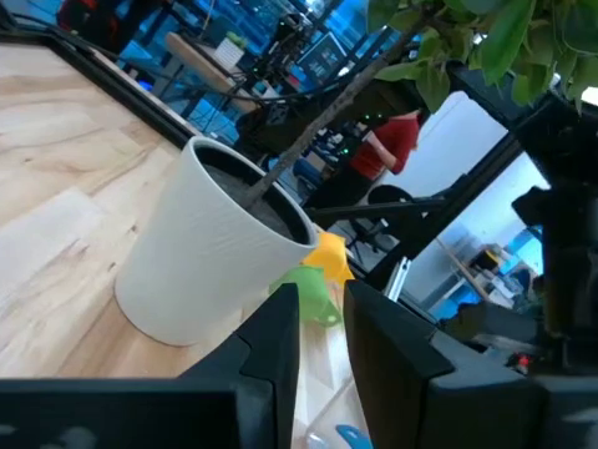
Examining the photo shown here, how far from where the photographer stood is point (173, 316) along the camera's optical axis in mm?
309

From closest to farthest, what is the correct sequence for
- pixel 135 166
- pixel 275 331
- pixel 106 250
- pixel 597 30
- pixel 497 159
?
1. pixel 275 331
2. pixel 597 30
3. pixel 106 250
4. pixel 135 166
5. pixel 497 159

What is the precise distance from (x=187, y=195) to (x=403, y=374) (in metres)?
0.233

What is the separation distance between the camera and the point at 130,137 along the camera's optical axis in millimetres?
596

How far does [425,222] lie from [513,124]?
19.05 inches

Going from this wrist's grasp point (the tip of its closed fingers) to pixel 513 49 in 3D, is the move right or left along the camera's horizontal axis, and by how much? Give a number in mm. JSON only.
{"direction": "right", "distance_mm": 102}

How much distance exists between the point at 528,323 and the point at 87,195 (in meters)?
0.402

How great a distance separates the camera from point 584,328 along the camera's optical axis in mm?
254

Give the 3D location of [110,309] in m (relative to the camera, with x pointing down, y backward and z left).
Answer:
(0.067, -0.310, 0.149)

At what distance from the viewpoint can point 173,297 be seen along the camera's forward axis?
0.300 metres

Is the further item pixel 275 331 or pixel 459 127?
pixel 459 127

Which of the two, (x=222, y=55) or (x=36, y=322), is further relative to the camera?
(x=222, y=55)

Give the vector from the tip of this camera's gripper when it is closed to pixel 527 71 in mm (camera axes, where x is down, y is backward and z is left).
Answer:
(-110, -131, -128)

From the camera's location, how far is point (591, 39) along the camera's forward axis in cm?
21.2

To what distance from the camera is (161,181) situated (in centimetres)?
55.4

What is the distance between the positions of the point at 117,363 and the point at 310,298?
0.845 feet

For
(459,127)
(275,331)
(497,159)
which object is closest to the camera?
(275,331)

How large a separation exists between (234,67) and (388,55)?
2.081 m

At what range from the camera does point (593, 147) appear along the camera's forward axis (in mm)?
300

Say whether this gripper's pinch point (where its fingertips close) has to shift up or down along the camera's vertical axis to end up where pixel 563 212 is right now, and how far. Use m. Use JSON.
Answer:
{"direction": "up", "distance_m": 0.029}

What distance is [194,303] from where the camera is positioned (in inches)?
11.95

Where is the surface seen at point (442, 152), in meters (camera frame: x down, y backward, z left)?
(-0.619, -3.538, -1.238)

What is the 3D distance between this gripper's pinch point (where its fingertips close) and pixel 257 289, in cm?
21.2

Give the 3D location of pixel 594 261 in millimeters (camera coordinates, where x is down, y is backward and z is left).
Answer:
(24, -270, -194)

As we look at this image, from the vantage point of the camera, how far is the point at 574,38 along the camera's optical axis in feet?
0.706

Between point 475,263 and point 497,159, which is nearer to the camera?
point 497,159

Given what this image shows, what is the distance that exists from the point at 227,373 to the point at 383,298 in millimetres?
45
